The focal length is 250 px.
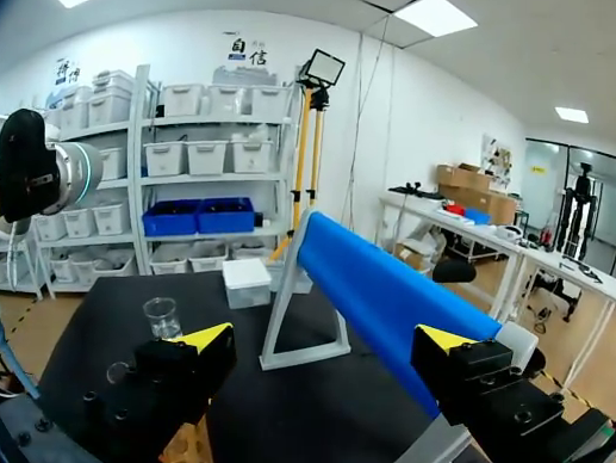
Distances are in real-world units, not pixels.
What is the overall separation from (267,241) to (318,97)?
138.7 cm

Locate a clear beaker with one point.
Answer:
(162,314)

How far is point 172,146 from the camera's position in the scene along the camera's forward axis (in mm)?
1441

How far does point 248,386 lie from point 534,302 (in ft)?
9.57

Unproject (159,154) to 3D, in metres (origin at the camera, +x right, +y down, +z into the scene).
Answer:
(-1.016, -0.524, 1.436)

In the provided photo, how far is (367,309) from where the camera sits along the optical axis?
18.5 centimetres

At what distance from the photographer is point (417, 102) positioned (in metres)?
2.61

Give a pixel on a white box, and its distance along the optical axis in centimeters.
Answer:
(247, 281), 55.5 centimeters

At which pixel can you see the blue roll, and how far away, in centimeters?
(374, 289), 18.5 centimeters

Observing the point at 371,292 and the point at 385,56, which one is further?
the point at 385,56

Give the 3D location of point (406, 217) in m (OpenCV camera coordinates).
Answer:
(1.237, -0.179, 2.988)

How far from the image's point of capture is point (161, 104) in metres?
1.69

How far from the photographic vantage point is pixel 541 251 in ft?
3.64

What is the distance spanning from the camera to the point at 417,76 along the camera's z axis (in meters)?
2.51

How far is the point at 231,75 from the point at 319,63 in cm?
99.1

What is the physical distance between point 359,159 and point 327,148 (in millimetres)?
400

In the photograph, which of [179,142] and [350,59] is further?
[350,59]

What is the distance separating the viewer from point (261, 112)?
166.3cm

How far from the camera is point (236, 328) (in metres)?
0.48
